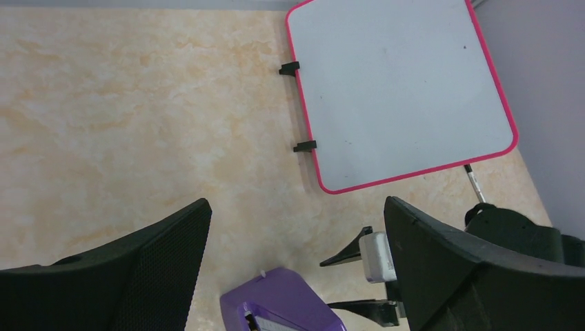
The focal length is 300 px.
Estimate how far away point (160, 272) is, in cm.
9.5
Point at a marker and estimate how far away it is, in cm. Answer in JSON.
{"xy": [472, 176], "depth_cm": 68.3}
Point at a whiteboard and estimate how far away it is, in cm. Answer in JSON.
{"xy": [409, 116], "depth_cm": 43.9}
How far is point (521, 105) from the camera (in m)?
0.814
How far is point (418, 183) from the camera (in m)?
0.611
